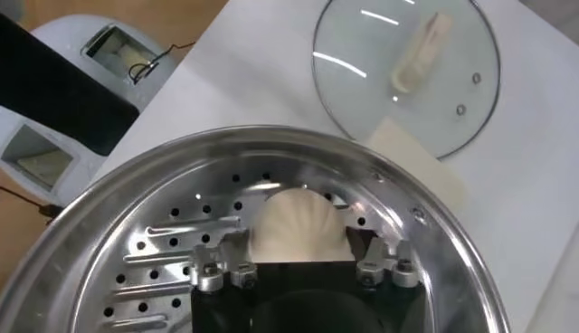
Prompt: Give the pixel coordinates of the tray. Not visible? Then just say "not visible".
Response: [173, 244]

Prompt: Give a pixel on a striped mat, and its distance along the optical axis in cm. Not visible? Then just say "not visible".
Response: not visible

